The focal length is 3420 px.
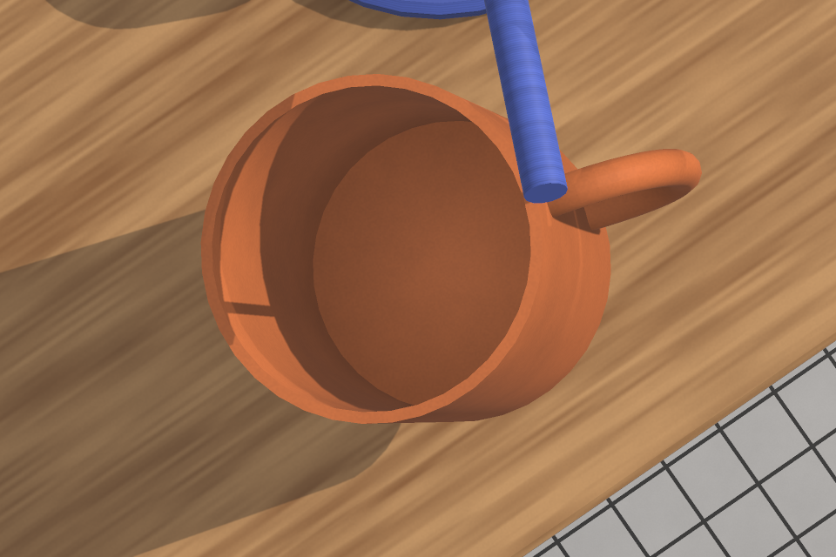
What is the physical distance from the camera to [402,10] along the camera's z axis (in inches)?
40.65

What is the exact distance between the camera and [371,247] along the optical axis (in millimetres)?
984

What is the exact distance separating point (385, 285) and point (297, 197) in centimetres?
4.6

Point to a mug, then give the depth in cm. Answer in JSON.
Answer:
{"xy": [411, 253], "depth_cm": 98.1}

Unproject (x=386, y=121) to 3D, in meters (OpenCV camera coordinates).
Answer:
(-0.009, -0.044, 0.954)

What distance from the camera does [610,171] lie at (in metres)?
0.876

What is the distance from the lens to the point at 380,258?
983 mm

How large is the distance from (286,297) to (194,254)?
0.307 ft

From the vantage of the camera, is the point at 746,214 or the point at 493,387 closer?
the point at 493,387

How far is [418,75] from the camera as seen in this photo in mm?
1042

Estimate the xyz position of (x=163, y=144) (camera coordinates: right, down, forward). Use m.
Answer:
(-0.078, -0.041, 1.041)

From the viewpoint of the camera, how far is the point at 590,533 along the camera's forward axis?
1.962 meters

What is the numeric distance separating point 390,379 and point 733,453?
39.55 inches

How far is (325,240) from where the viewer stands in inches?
38.84

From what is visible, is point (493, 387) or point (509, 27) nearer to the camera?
point (509, 27)

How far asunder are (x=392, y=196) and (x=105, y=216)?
0.342 feet

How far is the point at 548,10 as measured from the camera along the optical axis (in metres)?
1.043

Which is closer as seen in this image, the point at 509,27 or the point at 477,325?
the point at 509,27
